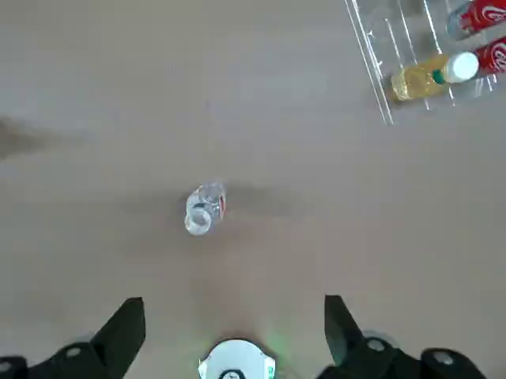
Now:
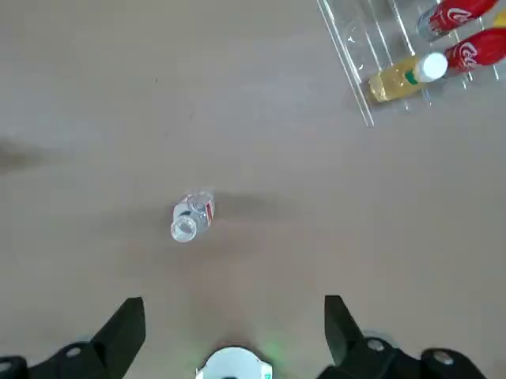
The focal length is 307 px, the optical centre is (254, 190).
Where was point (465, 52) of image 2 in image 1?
[497, 53]
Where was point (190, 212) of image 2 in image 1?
[203, 204]
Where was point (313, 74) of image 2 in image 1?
[333, 68]
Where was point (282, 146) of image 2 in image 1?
[298, 141]
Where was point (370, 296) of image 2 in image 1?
[377, 296]
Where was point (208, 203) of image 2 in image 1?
[221, 195]
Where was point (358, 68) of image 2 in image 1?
[378, 64]
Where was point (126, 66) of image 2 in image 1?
[142, 51]
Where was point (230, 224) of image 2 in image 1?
[240, 217]
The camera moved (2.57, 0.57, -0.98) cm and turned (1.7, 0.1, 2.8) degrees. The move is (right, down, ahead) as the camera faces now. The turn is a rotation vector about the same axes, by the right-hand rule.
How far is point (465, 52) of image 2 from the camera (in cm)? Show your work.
Match in image 1: (497, 53)
Lens distortion: small
Corrected for the turn = (497, 53) rotated by (-1.7, -0.1, -2.8) degrees = (486, 53)
Disparity in x = 486 − 465 = 21 px
Pixels from centre = 486 − 254 = 232 px
Depth = (focal length × move right − pixels from centre × move ahead) ÷ disparity = (307 × 2.57 − 232 × (-0.98)) ÷ 21 = (788.99 − (-227.36)) ÷ 21 = 1016.35 ÷ 21 = 48.4 cm
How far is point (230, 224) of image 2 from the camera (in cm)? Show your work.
Match in image 1: (240, 217)
Lens distortion: small
Corrected for the turn = (240, 217) rotated by (-1.7, -0.1, -2.8) degrees = (241, 227)
Disparity in x = 241 − 230 = 11 px
Pixels from centre = 241 − 254 = -13 px
Depth = (focal length × move right − pixels from centre × move ahead) ÷ disparity = (307 × 2.57 − (-13) × (-0.98)) ÷ 11 = (788.99 − 12.74) ÷ 11 = 776.25 ÷ 11 = 70.6 cm
